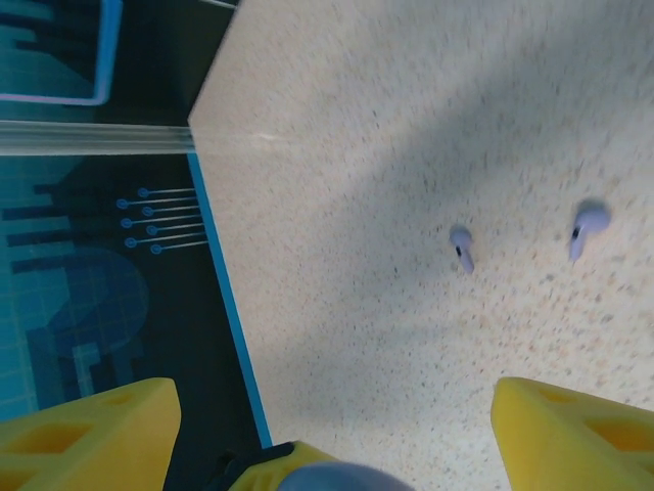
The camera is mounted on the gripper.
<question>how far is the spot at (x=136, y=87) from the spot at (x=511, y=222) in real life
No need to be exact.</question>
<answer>24 in</answer>
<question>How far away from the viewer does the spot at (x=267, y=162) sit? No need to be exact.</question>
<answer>21 in</answer>
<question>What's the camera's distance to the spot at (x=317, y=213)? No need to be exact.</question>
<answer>18 in</answer>
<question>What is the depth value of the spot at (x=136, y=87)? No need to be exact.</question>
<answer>25 in</answer>
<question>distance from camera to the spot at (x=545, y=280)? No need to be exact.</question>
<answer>10 in</answer>
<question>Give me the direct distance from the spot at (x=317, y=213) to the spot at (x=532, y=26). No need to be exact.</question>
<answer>11 in</answer>
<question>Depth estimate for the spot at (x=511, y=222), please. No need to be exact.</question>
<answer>11 in</answer>
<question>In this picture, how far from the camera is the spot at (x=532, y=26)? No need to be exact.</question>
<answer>10 in</answer>
